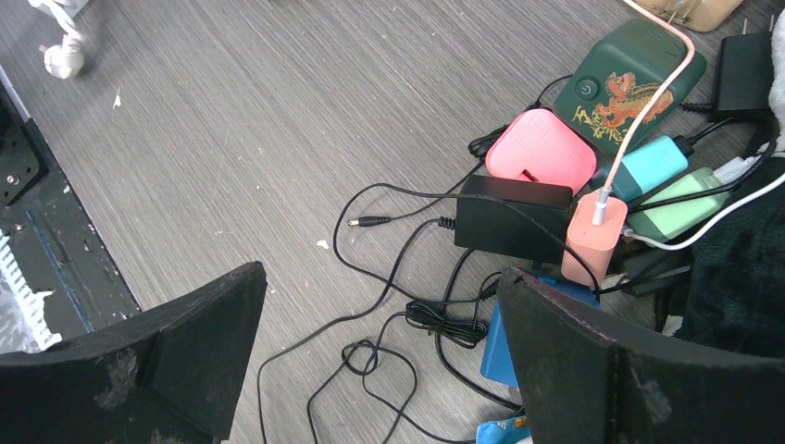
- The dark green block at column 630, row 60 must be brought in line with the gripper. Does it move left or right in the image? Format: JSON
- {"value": "left"}
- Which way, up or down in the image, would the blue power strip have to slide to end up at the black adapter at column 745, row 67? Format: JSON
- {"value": "up"}
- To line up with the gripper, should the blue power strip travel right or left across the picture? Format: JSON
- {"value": "left"}
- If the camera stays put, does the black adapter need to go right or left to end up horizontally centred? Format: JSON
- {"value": "left"}
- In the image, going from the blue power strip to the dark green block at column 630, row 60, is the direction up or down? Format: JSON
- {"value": "up"}
